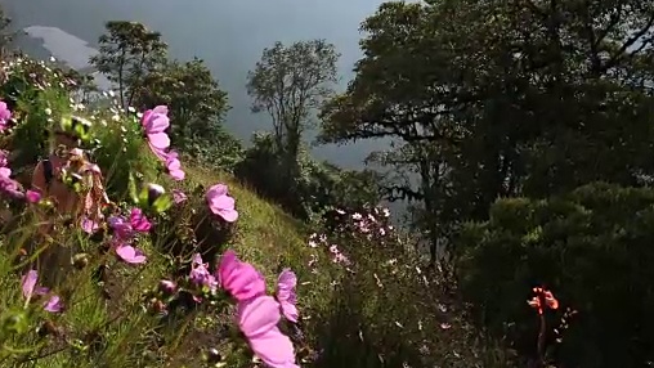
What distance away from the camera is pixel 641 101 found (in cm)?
839

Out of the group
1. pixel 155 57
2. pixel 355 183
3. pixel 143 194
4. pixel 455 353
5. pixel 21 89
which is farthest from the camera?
pixel 155 57

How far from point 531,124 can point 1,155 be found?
28.1 feet

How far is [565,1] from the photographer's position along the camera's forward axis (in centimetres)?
955

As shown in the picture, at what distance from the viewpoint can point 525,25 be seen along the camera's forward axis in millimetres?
10110

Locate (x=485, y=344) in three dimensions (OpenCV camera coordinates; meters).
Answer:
(0.72, 0.73, 3.40)

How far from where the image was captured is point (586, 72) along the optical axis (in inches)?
373

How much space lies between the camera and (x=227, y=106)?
22.3 m

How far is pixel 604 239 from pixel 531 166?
13.3 feet

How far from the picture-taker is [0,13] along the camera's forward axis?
63.4 feet

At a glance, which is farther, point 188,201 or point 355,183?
point 355,183

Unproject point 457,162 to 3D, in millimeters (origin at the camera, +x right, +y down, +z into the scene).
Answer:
(1727, -282, 9899)

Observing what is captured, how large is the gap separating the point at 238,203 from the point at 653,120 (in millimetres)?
4651

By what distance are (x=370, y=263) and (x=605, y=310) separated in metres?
1.23

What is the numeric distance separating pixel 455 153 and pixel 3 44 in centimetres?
1012

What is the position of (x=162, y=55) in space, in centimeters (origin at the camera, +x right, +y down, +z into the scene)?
(-502, -392, 2248)

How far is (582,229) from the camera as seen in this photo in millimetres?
4294

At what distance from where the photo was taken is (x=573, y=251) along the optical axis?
162 inches

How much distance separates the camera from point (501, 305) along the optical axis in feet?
13.6

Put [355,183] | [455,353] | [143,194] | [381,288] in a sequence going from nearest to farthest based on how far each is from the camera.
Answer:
[143,194]
[455,353]
[381,288]
[355,183]

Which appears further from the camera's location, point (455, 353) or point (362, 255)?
point (362, 255)

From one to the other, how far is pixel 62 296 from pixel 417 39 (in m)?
10.3

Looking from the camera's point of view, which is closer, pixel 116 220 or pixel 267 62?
pixel 116 220
